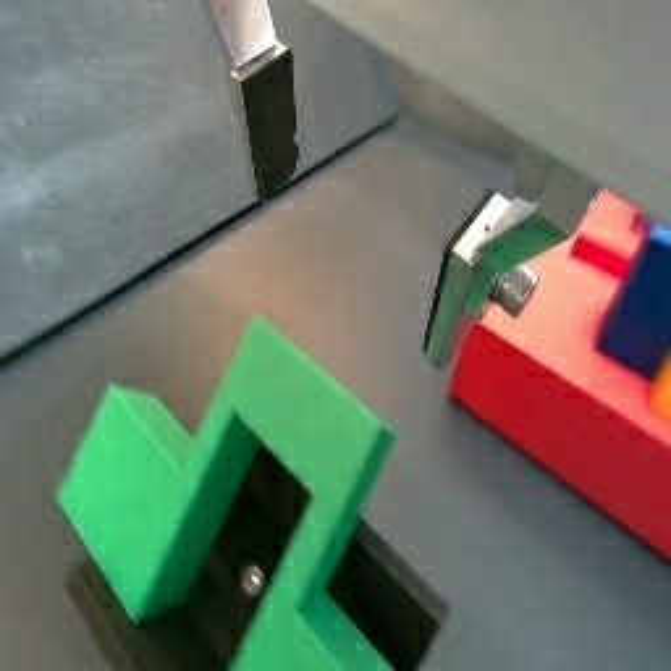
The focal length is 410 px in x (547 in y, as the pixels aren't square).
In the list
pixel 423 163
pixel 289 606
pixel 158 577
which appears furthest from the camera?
pixel 423 163

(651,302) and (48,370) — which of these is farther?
(48,370)

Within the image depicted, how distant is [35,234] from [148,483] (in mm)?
190

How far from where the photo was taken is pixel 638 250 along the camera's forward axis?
8.52 inches

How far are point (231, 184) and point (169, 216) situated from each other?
0.212 feet

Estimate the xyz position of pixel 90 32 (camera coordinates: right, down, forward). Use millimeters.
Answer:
(-184, -176, 314)

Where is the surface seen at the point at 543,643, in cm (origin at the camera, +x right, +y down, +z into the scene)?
(10.2, 11.0, 19.2)

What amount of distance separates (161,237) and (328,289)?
0.137m

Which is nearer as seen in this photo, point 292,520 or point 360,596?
point 360,596

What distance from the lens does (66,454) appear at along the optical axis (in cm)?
22.7

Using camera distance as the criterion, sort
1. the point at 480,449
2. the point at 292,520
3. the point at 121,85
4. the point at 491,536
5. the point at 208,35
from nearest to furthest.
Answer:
the point at 292,520
the point at 491,536
the point at 480,449
the point at 121,85
the point at 208,35

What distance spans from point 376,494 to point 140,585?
0.124 metres

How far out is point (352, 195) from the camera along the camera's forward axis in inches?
16.51

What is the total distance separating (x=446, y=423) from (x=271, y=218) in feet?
0.703

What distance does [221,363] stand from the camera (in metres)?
0.275

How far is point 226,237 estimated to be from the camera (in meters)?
0.358

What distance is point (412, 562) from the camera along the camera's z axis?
8.23 inches

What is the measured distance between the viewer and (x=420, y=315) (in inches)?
12.60

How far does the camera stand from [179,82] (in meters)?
0.353

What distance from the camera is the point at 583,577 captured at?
8.33 inches

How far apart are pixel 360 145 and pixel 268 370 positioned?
0.383 meters

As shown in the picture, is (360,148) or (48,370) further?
(360,148)

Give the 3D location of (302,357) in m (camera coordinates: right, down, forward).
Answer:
(-0.009, 0.006, 0.152)
